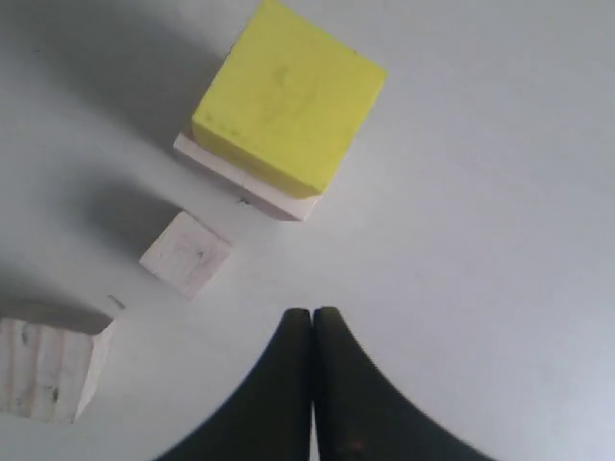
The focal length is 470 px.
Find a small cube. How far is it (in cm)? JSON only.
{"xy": [186, 254], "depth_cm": 27.8}
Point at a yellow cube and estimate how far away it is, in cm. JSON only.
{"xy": [284, 106], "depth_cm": 19.1}
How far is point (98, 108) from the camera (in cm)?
31.1
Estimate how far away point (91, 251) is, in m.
0.306
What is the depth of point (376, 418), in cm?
7.0
